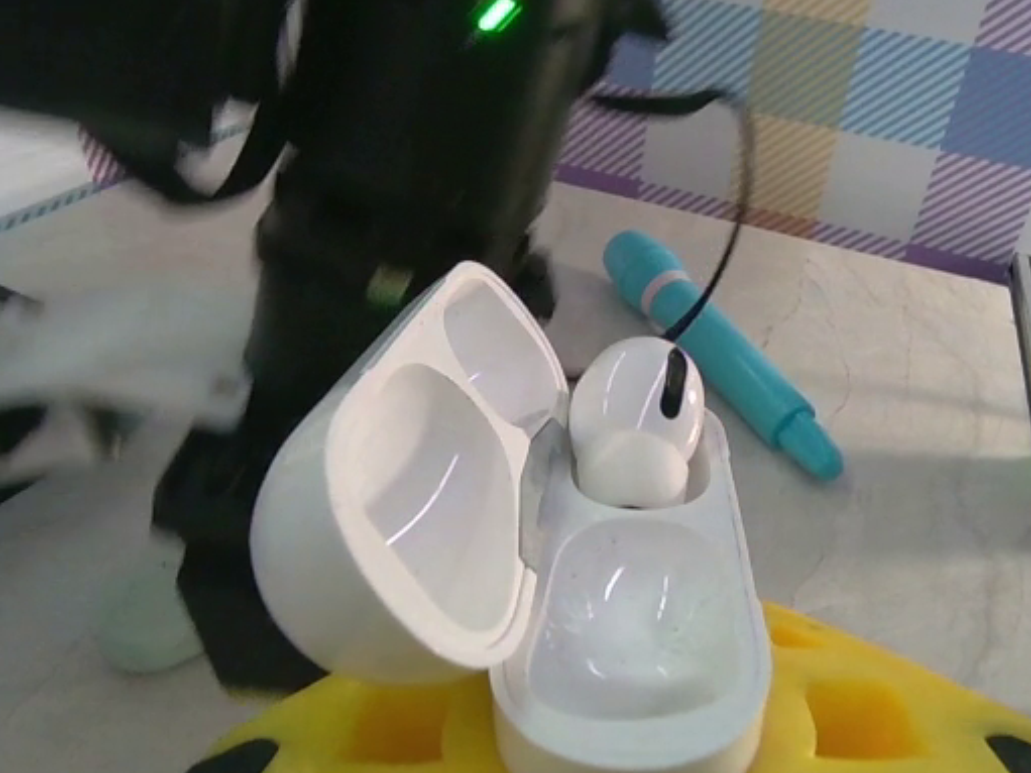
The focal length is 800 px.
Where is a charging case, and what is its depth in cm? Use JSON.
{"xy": [428, 543], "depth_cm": 6.0}
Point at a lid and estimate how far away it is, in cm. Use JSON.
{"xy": [438, 436], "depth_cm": 6.8}
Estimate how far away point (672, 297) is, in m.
0.509
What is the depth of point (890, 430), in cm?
47.0
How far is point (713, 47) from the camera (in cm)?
70.2
